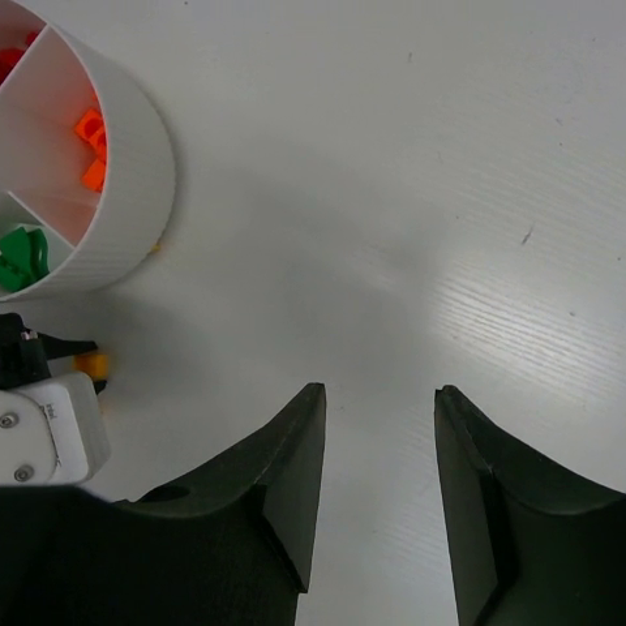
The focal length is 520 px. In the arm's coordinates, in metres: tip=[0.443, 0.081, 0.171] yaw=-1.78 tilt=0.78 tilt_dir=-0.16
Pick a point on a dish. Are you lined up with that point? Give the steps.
Dish: pixel (138, 183)
Going straight down, the gripper lands at: (397, 331)
Gap right in the image ≈ -0.132 m
Gap up in the image ≈ 0.084 m
Image right, in the arm's axes = (cos(yaw), sin(yaw)) = (cos(-1.78), sin(-1.78)) = (-0.208, -0.978)
Image up, in the arm's axes = (-sin(yaw), cos(yaw)) = (0.978, -0.208)
Move = gap right · image right + gap up · image up = -0.132 · (-0.208, -0.978) + 0.084 · (0.978, -0.208) = (0.110, 0.112) m
New position = tip + move = (0.443, 0.081) + (0.110, 0.112) = (0.553, 0.193) m
Length of the move = √(0.110² + 0.112²) = 0.157 m
Lined up (within 0.02 m)? 0.157 ≥ 0.02, so no
